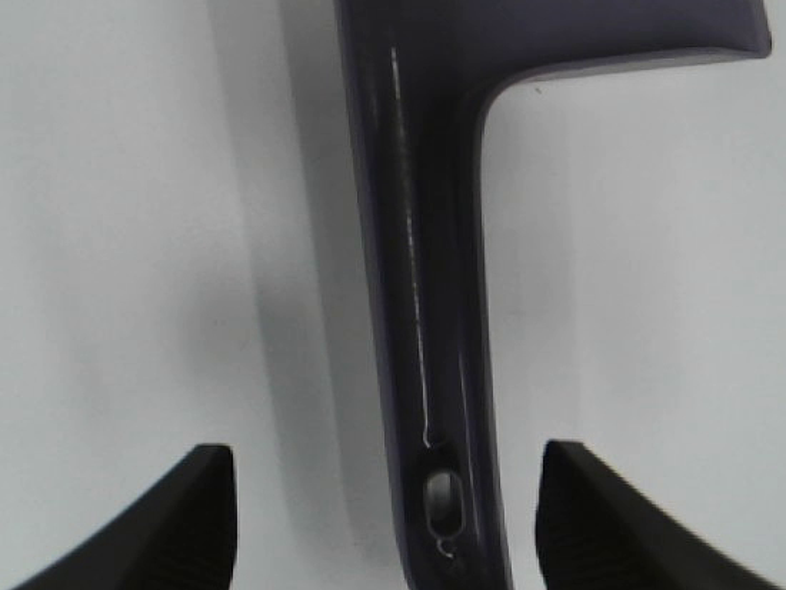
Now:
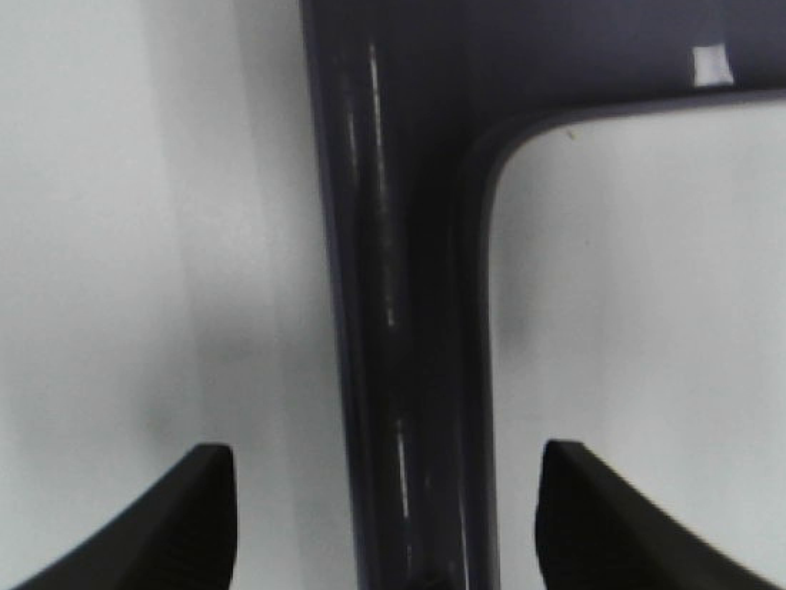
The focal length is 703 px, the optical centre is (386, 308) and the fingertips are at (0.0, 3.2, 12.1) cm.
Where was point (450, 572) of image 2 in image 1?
[456, 437]
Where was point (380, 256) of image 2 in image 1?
[400, 191]
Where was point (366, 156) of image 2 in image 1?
[385, 106]
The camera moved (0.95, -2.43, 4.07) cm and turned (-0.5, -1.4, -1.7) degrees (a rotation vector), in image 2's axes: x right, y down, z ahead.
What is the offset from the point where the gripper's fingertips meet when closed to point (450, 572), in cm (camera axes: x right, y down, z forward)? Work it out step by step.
In image 1: (456, 437)
Lens distortion: small
Without the rotation = (456, 437) rotated by (0.5, 1.4, 1.7) degrees = (469, 433)
Shift in y = 433 - 572 = -139 px
Pixels from centre = 433 - 308 = 125 px
Depth = (focal length × move down - pixels from centre × move ahead) / shift = (703 × (-2.43) - 125 × 4.07) / (-139) = (-1708.29 - 508.75) / (-139) = -2217.04 / (-139) = 15.9 cm
Right of the camera = (x - centre x) × depth / focal length = (450 - 386) × 15.9 / 703 = 1.4 cm
Down from the camera = (y - centre y) × depth / focal length = (572 - 308) × 15.9 / 703 = 6.0 cm
From the fingertips = (right, down, depth) - fingertips = (1.4, 6.0, 15.9) - (0.0, 3.2, 12.1) = (1.4, 2.8, 3.8) cm
Between the fingers? no
